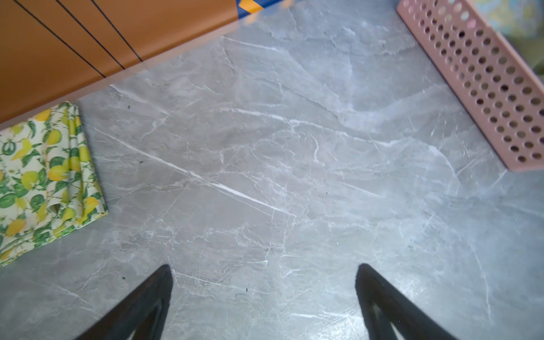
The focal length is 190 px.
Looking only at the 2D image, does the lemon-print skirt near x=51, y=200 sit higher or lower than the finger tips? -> higher
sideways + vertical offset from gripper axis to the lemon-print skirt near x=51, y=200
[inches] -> left 10.5 inches, down 2.2 inches
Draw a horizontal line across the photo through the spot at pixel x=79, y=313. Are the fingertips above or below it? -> above
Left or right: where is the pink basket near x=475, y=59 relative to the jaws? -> right
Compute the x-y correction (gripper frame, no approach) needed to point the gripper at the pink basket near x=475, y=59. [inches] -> right 11.6 inches, up 3.7 inches
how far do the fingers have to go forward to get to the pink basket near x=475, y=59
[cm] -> 23.2 centimetres
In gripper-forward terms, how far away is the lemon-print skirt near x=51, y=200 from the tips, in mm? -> 138 millimetres
